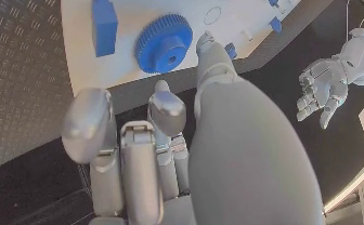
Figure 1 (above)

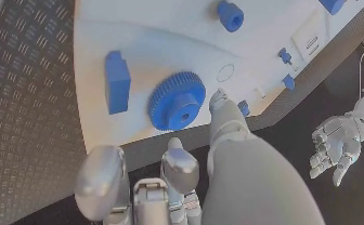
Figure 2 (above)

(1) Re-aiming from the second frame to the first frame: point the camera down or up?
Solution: Down
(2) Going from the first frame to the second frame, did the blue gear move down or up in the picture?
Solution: Down
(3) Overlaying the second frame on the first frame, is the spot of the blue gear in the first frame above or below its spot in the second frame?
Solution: Above
